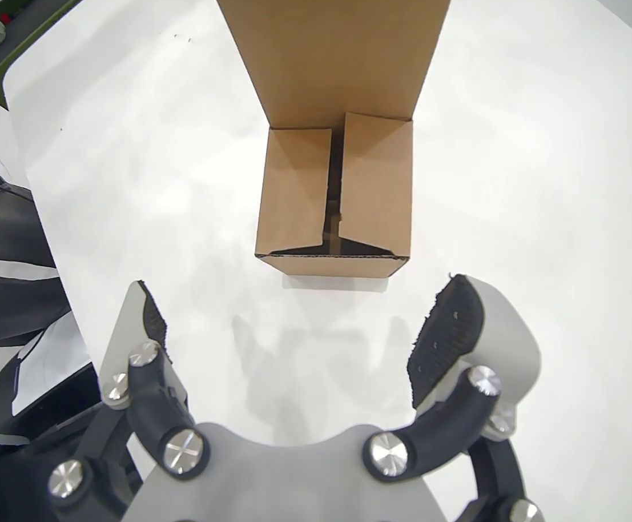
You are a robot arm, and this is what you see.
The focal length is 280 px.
1. Which is further off, the surface at (553, 491) or the surface at (145, 114)? Return JSON.
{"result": "surface at (145, 114)"}
2. nearer the camera? the surface at (476, 209) or the surface at (98, 470)
Return JSON.
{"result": "surface at (98, 470)"}
3. Give me the range from the camera to the surface at (69, 262). I need it in cm. Round it. Return JSON.
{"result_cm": 26}
4. Work out how far the surface at (553, 280) is from the camera's viewpoint. I need it in cm. Round it. Return JSON.
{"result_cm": 20}
